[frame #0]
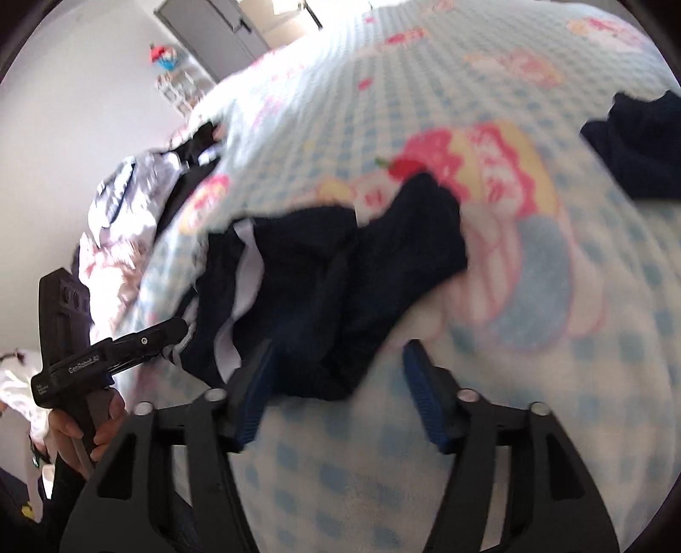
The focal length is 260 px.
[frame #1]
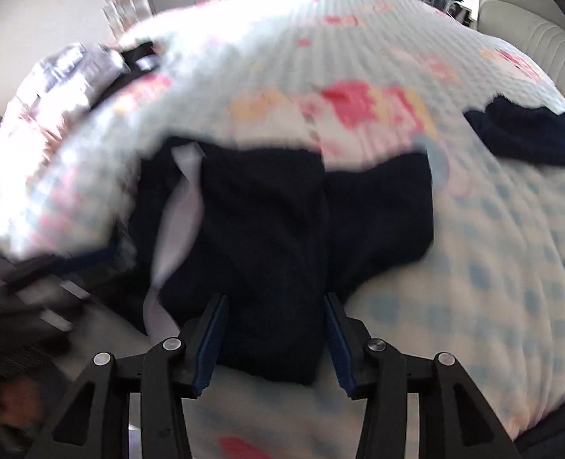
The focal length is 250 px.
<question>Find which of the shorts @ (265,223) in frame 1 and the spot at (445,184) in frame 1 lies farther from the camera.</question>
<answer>The spot at (445,184) in frame 1.</answer>
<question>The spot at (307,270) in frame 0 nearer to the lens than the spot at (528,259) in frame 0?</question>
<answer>No.</answer>
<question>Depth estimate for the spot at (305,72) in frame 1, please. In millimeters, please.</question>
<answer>282 millimeters.</answer>
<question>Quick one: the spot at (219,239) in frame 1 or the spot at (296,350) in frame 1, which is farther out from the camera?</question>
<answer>The spot at (219,239) in frame 1.</answer>
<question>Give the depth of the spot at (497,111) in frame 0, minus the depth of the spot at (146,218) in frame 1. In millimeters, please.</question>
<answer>41 millimeters.</answer>
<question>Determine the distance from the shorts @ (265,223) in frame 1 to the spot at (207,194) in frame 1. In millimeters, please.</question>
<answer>37 millimeters.</answer>
